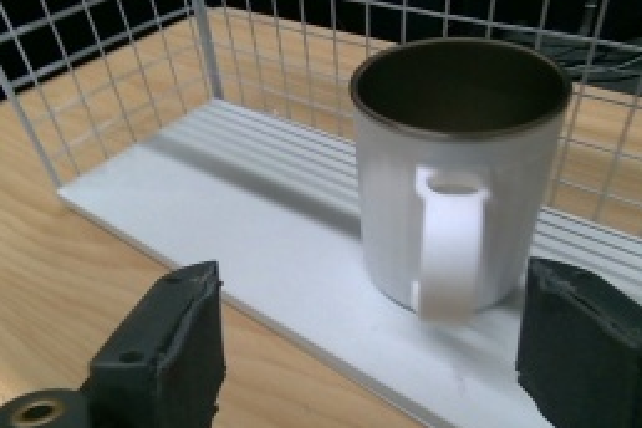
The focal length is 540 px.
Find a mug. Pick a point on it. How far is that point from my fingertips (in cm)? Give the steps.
Where the fingertips would meet: pixel (370, 290), depth ≈ 11.2 cm
Mug: pixel (461, 100), depth ≈ 25.5 cm
Forward = object depth − fingertip depth = 25.5 − 11.2 = 14.3 cm
Right of the fingertips ≈ 5.4 cm
Down from the fingertips ≈ -8.1 cm
Total distance = √(forward² + right² + down²) = √(14.3² + 5.4² + (-8.1)²) = 17.3 cm
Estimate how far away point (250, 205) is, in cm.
33.3
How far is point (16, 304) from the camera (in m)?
0.313
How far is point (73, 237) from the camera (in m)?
0.352
